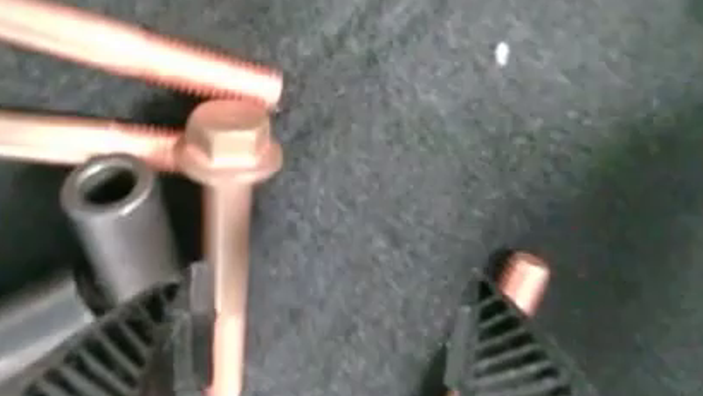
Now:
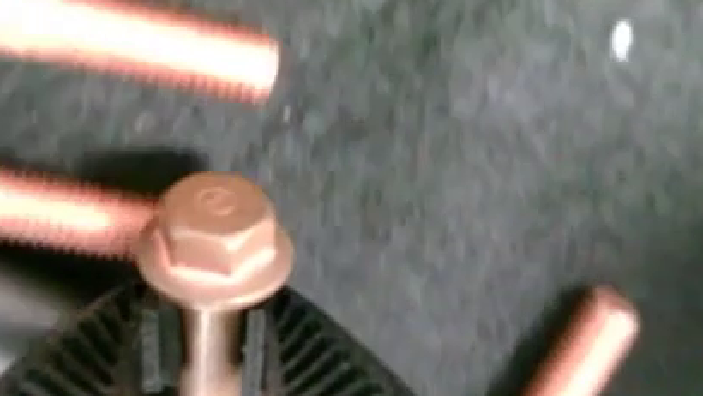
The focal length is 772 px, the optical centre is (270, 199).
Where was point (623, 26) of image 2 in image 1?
[503, 46]
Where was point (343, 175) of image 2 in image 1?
[319, 156]
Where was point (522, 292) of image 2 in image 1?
[458, 250]
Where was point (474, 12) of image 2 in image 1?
[399, 37]
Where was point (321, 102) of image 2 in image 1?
[300, 100]
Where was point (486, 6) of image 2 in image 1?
[407, 33]
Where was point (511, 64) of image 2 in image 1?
[429, 73]
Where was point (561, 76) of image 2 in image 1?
[465, 81]
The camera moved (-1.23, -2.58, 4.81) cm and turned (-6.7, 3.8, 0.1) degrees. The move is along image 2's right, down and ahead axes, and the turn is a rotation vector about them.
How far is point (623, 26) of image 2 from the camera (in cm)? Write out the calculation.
Match in image 1: (503, 46)
Lens distortion: small
With the camera's turn undone = (503, 46) rotated by (6.7, -3.8, -0.1) degrees = (454, -47)
Disparity in x = 454 - 623 = -169 px
Pixels from centre = 454 - 270 = 184 px
Depth = (focal length * move right - pixels from centre * move ahead) / disparity = (772 * (-1.23) - 184 * 4.81) / (-169) = (-949.56 - 885.04) / (-169) = -1834.6 / (-169) = 10.9 cm
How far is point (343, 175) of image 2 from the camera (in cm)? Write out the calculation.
Match in image 1: (319, 156)
Lens distortion: small
With the camera's turn undone = (319, 156) rotated by (6.7, -3.8, -0.1) degrees = (268, 65)
Disparity in y = 65 - 175 = -110 px
Pixels from centre = 65 - 199 = -134 px
Depth = (focal length * move down - pixels from centre * move ahead) / disparity = (772 * (-2.58) - (-134) * 4.81) / (-110) = (-1991.76 - (-644.54)) / (-110) = -1347.22 / (-110) = 12.2 cm
